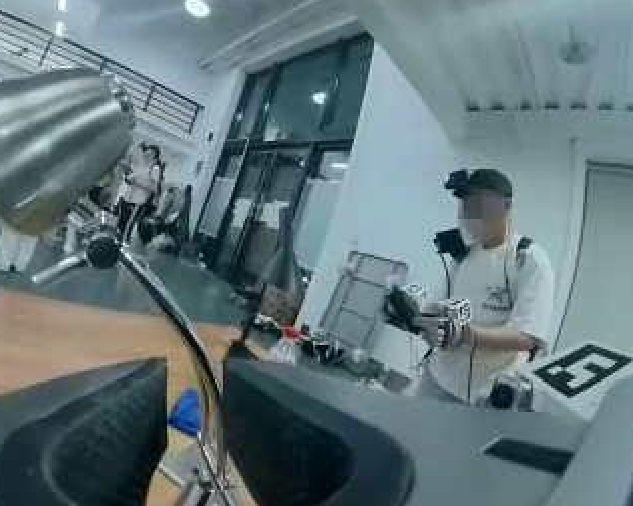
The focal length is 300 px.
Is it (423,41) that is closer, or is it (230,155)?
(423,41)

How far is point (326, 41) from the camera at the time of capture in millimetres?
4625

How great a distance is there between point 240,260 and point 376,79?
3362 millimetres

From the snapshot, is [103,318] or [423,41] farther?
[423,41]

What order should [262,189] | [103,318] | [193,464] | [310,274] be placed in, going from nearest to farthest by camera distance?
[193,464] → [103,318] → [310,274] → [262,189]

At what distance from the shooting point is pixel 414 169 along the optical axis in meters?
3.190

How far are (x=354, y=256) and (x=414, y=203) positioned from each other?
79.7 cm

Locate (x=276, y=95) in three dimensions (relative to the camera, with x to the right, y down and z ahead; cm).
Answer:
(-61.2, -299.6, 535.8)

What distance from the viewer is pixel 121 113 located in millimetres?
80

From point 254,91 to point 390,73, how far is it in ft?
10.808

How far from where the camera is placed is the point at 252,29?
4848 mm

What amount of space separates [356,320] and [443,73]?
229.9cm

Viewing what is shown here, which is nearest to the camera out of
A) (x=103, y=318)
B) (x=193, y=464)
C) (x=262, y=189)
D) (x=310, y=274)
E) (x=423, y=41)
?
(x=193, y=464)

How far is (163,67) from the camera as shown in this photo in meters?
5.179

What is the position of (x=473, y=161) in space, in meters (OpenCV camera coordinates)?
(1.511, -0.801, 2.873)

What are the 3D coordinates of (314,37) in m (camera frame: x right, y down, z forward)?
(0.209, -3.592, 4.531)

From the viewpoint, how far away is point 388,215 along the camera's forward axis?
3268 millimetres

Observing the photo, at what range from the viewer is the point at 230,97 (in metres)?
5.616

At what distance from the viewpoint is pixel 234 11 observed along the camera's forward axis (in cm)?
443.7

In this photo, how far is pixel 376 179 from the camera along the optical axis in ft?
11.213

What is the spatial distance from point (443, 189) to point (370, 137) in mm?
1079

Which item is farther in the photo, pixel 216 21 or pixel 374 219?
pixel 216 21

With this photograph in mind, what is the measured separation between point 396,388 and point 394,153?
2.300 meters
